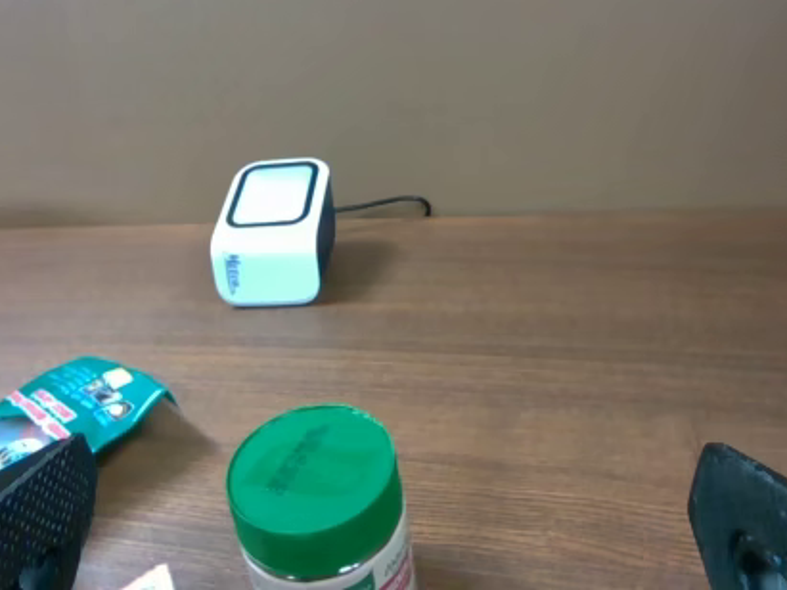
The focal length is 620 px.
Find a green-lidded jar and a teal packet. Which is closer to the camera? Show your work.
Green-lidded jar: at (314, 485), depth ≈ 22.5 cm
Teal packet: at (89, 399), depth ≈ 37.0 cm
Compare the depths: 22.5 < 37.0
Closer: green-lidded jar
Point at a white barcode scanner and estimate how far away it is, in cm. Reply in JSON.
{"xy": [272, 238], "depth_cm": 49.7}
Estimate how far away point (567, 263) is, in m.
0.524
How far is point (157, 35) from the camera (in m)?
0.613
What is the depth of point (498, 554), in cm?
28.6
